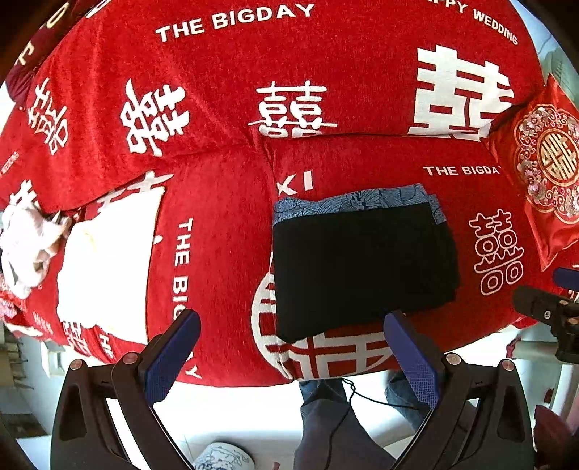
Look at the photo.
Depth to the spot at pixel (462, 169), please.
0.398 m
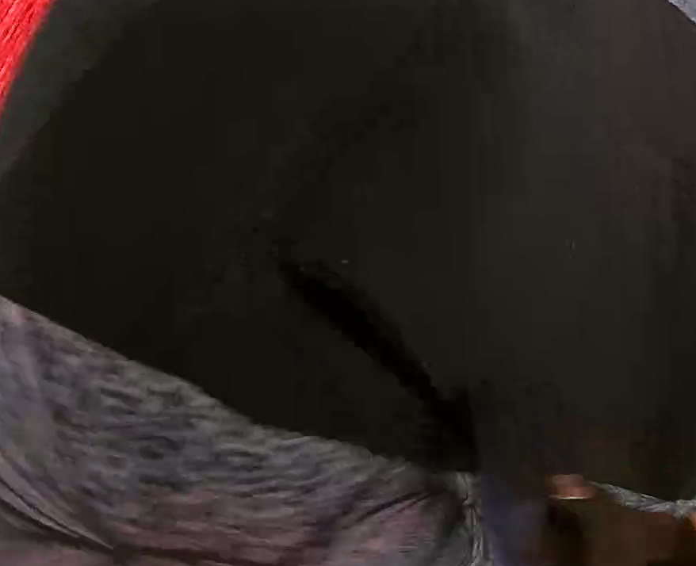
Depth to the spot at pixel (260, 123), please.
0.097 m
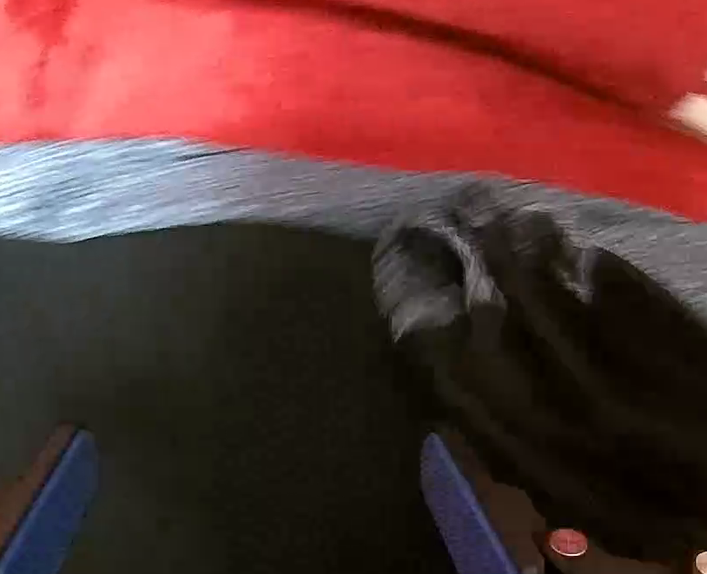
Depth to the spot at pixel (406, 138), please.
0.218 m
